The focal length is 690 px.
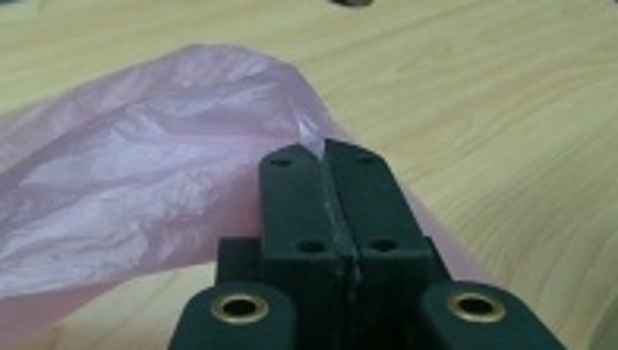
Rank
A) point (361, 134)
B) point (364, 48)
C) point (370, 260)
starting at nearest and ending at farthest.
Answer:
1. point (370, 260)
2. point (361, 134)
3. point (364, 48)

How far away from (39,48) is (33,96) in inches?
1.95

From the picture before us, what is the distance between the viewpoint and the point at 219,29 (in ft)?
1.575

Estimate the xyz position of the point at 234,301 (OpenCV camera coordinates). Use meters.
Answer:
(-0.008, 0.014, 0.076)

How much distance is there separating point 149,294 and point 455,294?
241 mm

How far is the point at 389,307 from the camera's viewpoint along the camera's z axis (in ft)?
0.280

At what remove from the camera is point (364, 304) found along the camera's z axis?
0.085 metres

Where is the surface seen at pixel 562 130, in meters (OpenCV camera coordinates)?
(0.171, -0.030, 0.477)

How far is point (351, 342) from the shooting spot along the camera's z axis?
0.282 ft

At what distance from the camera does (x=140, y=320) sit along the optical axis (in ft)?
0.947

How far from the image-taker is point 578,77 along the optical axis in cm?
53.8

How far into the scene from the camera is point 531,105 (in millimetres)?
492

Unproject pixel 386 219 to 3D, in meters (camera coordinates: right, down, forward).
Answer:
(0.010, 0.006, 0.094)

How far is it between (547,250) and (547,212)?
0.033 m

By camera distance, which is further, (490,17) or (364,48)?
(490,17)

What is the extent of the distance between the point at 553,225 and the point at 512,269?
0.051 metres

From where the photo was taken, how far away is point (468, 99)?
1.582ft

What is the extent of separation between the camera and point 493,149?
44.3 centimetres

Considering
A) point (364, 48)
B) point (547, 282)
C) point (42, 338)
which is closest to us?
point (42, 338)

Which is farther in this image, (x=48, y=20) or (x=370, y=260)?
(x=48, y=20)

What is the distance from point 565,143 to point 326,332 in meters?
0.417

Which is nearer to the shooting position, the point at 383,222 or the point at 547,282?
the point at 383,222
